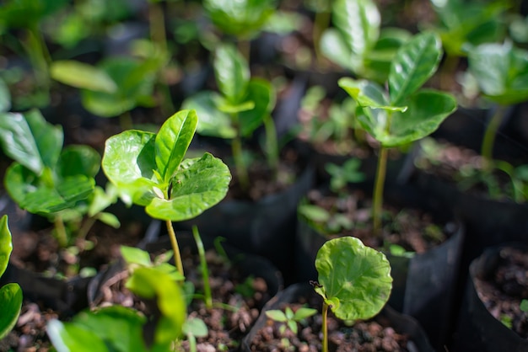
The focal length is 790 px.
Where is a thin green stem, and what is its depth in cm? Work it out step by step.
Location: (379, 190)
Opposite edges: (374, 235), (383, 146)
Apparent size = √((383 − 374)² + (235 − 146)²) = 89 px
True size ≈ 6.1 cm
Depth = focal length × true size ÷ apparent size = 790 × 6.1 ÷ 89 = 54.1 cm
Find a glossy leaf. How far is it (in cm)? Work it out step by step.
Location: (409, 119)
Opposite edges: (368, 131), (455, 103)
Apparent size = √((455 − 368)² + (131 − 103)²) = 91 px
True size ≈ 5.6 cm
Depth = focal length × true size ÷ apparent size = 790 × 5.6 ÷ 91 = 48.6 cm
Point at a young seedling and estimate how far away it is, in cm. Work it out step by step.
Location: (401, 104)
Opposite edges: (374, 232), (427, 32)
Apparent size = √((427 − 374)² + (232 − 32)²) = 207 px
True size ≈ 12.7 cm
Depth = focal length × true size ÷ apparent size = 790 × 12.7 ÷ 207 = 48.5 cm
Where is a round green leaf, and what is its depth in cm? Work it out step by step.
Location: (353, 278)
Opposite edges: (331, 239), (374, 315)
Apparent size = √((374 − 331)² + (315 − 239)²) = 87 px
True size ≈ 4.7 cm
Depth = focal length × true size ÷ apparent size = 790 × 4.7 ÷ 87 = 42.7 cm
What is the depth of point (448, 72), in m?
0.75
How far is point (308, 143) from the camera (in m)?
0.66
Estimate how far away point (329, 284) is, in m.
0.44
